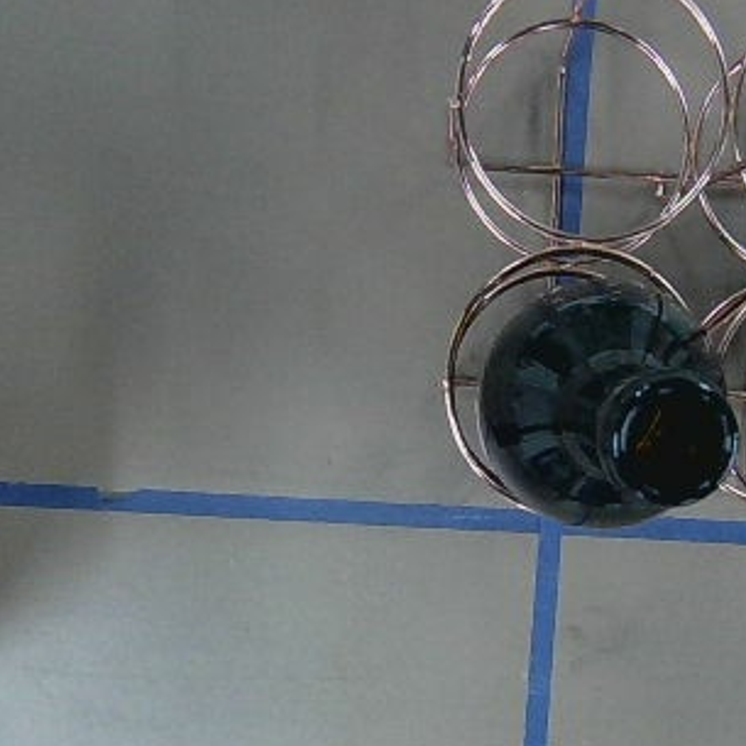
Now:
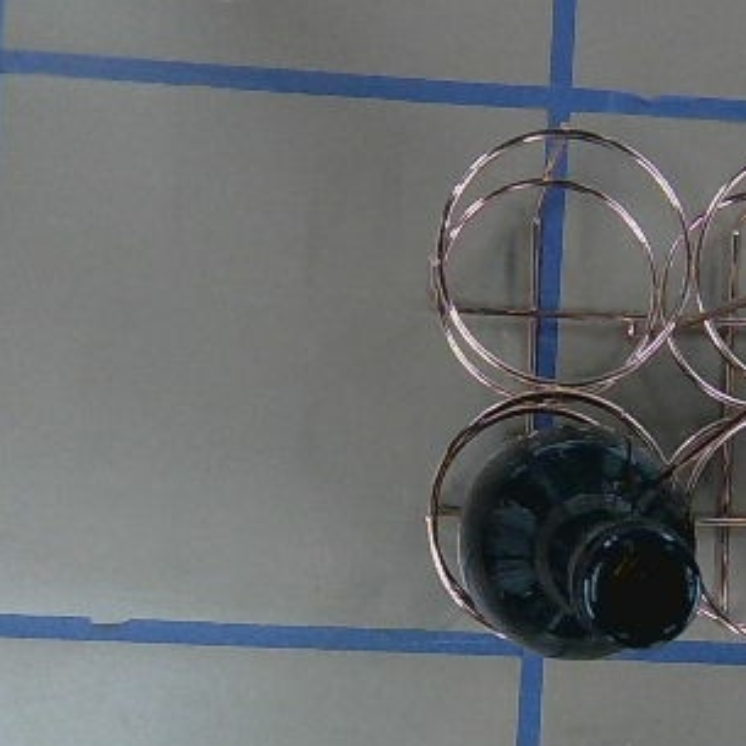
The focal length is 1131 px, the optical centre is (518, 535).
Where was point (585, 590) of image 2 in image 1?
[614, 445]
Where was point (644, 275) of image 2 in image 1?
[676, 127]
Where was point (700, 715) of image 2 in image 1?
[721, 595]
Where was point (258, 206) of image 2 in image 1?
[265, 51]
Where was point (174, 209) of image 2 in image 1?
[176, 53]
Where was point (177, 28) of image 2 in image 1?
out of view
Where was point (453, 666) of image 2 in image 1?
[469, 542]
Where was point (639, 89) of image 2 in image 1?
out of view
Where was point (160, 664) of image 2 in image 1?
[168, 535]
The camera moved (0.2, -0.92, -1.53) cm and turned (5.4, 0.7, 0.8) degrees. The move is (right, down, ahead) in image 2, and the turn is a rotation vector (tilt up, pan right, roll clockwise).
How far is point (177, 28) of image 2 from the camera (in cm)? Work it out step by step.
Same point in image 1: out of view, so can't triangulate
Estimated depth ~ 47.8 cm
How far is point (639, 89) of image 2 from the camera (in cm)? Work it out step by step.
Same point in image 1: out of view, so can't triangulate
Estimated depth ~ 49.1 cm
